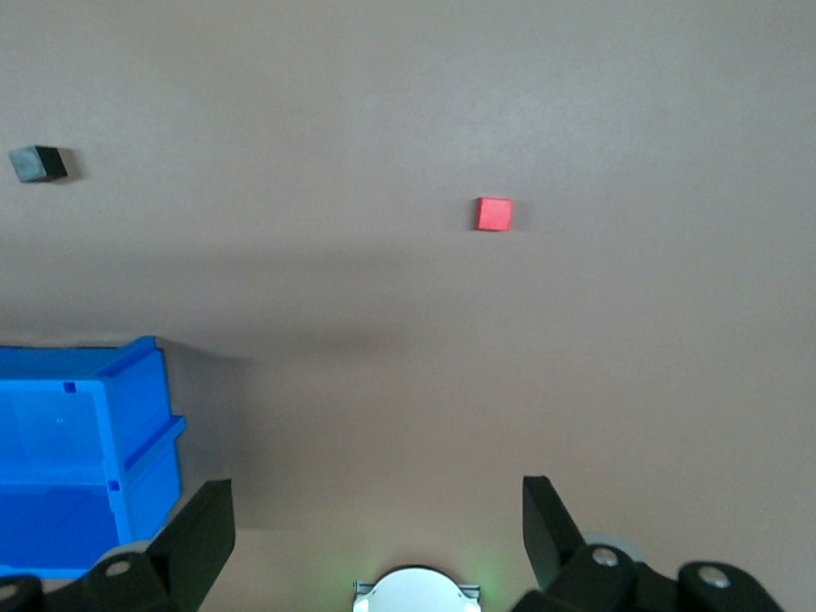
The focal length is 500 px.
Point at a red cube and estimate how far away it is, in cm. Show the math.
Pixel: (494, 209)
Edge pixels: (478, 214), (511, 214)
Apparent span = 511 − 478 = 33 px
Real span ≈ 3.8 cm
Distance from the camera = focal length × real span / apparent span = 500 × 3.8 / 33 = 57.6 cm
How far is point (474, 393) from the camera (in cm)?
64.9
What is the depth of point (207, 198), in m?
0.599
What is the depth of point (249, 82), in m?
0.563
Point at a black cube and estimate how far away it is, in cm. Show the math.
Pixel: (38, 165)
Edge pixels: (33, 145), (42, 181)
Apparent span = √((42 − 33)² + (181 − 145)²) = 37 px
Real span ≈ 4.0 cm
Distance from the camera = focal length × real span / apparent span = 500 × 4.0 / 37 = 54.1 cm
